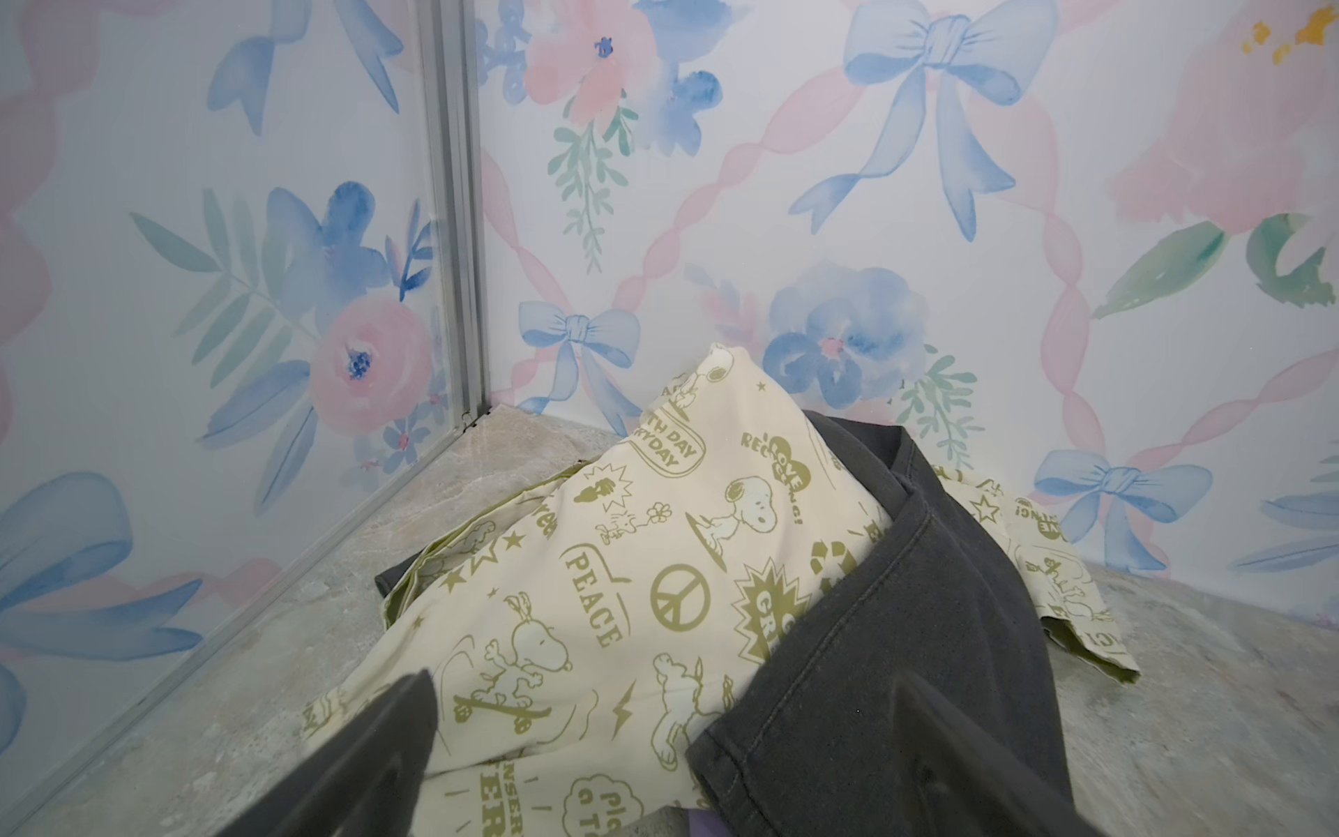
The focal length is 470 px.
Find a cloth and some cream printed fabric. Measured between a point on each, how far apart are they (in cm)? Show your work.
Cloth: pixel (932, 612), depth ≈ 25.4 cm
Cream printed fabric: pixel (593, 626), depth ≈ 23.3 cm
Difference in the image plane ≈ 18.2 cm
Depth difference = 25.4 - 23.3 = 2.1 cm
Distance = √(difference in the image plane² + depth difference²) = √(18.2² + 2.1²) = 18.3 cm
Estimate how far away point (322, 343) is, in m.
0.37
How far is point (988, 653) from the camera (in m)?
0.25
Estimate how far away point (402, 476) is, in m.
0.49
